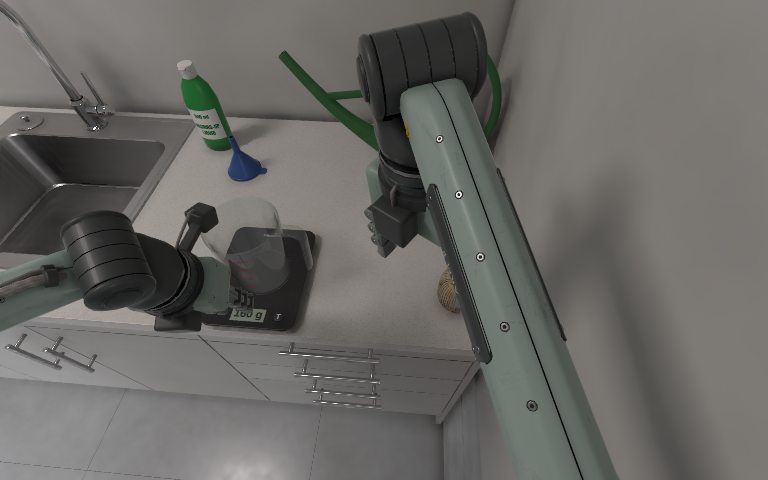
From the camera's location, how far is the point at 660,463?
0.872 ft

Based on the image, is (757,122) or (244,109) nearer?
(757,122)

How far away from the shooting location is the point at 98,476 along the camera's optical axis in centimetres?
126.3

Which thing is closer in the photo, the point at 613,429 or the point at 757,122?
the point at 757,122

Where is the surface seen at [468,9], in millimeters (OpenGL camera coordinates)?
(180, 490, -758)

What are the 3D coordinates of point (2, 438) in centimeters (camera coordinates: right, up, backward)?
(-142.9, -74.3, -133.4)

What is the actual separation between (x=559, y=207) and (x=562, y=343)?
14.15 inches

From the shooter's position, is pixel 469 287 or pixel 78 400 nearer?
pixel 469 287

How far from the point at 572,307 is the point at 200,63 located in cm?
99.1

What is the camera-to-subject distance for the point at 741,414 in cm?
20.7

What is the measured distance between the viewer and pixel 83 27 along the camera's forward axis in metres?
0.854

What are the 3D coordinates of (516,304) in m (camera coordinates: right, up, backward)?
(0.056, -0.027, -0.151)

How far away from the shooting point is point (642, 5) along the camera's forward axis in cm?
32.1

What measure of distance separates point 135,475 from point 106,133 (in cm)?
117.2

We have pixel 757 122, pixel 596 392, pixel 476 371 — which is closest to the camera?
pixel 757 122

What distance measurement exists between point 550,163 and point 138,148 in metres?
1.026

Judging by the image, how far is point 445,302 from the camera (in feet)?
2.066

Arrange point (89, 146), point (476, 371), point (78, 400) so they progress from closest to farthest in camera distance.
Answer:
point (476, 371) → point (89, 146) → point (78, 400)

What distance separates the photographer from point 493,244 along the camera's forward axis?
15.9cm

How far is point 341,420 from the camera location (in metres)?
1.369

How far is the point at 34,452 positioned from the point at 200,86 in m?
1.513

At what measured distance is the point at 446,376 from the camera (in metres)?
0.872

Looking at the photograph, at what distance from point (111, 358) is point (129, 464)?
588mm
